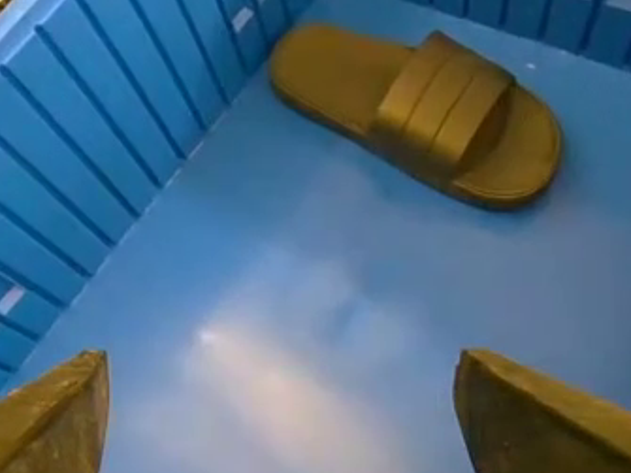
1. Which lies at a shorter distance from the camera: the spot at (234, 428) or the spot at (630, 441)?
the spot at (630, 441)
2. Tell me the distance from the camera to the spot at (93, 225). Roughly is fine. Spell it out.
forty-six centimetres
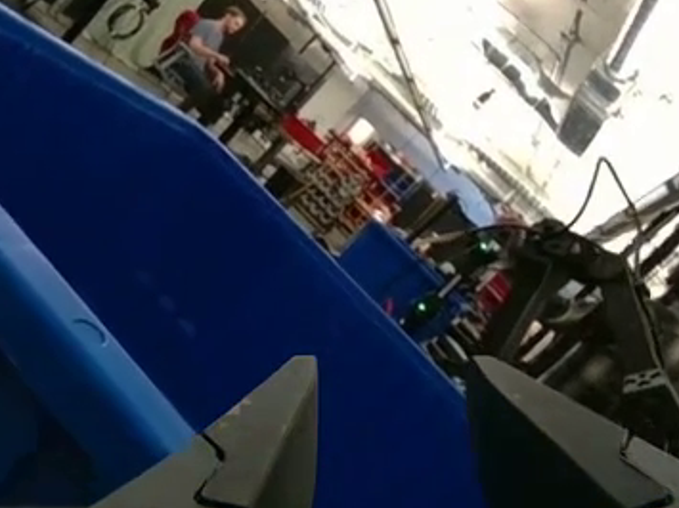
3. Which lies at a shorter distance from the camera: the spot at (421, 275) or the spot at (364, 323)?
the spot at (364, 323)
4. Tell me the distance from the camera to the spot at (192, 457). Roughly is fine. Spell it out.
seven centimetres
